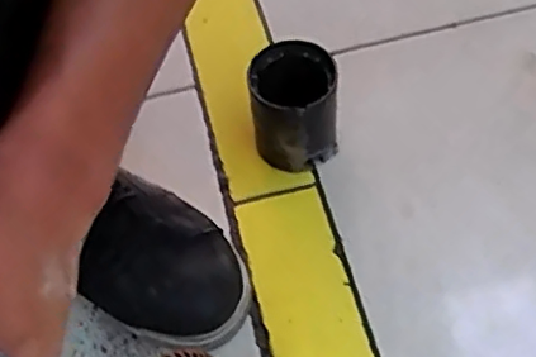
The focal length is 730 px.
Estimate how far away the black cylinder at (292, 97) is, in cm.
59.1
